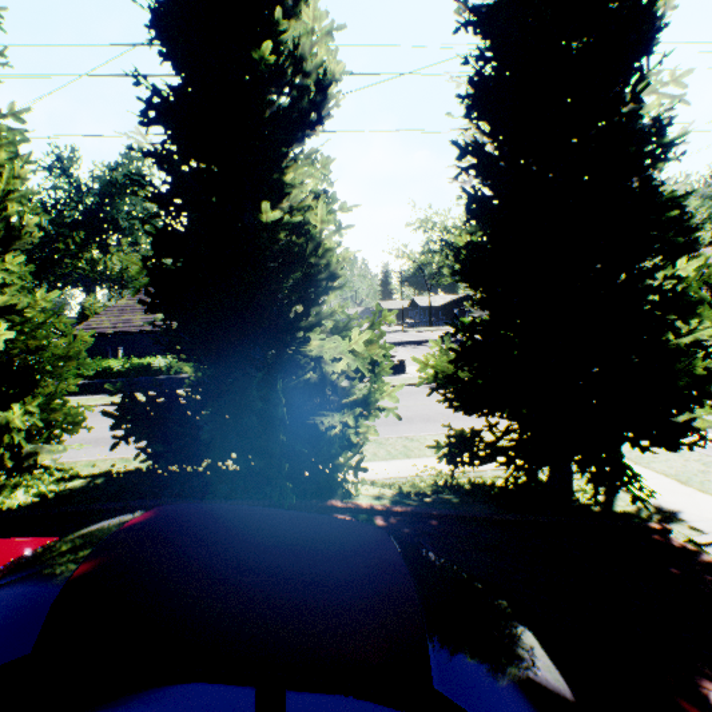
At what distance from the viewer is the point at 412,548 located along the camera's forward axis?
2932 millimetres

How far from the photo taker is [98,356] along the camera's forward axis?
26.0 metres

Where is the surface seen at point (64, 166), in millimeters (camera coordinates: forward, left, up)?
(72365, 51992, 33744)

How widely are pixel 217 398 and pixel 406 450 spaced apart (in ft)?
23.6

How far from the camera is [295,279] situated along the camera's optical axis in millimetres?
8056

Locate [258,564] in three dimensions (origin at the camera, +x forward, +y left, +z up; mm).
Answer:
(2206, 508, -1072)

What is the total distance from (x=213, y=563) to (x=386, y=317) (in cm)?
512

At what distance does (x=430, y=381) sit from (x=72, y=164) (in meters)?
91.3

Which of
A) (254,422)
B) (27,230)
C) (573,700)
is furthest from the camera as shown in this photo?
(27,230)

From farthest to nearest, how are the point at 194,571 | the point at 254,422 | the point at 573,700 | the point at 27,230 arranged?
the point at 27,230 → the point at 254,422 → the point at 573,700 → the point at 194,571

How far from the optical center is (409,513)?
265 inches

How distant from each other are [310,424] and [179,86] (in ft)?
17.4

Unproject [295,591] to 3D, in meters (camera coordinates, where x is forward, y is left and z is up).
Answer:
(2.06, 0.29, -1.12)

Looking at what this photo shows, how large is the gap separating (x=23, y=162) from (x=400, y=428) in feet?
38.6

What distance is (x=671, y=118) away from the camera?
23.0ft

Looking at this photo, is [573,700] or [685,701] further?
[685,701]

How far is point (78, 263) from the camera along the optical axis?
66.7m

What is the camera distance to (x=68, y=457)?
12.5 meters

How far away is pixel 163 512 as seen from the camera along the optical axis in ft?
8.84

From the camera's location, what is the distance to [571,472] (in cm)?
855

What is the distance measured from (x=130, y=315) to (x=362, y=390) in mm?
25135

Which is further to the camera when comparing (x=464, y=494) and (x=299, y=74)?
(x=464, y=494)
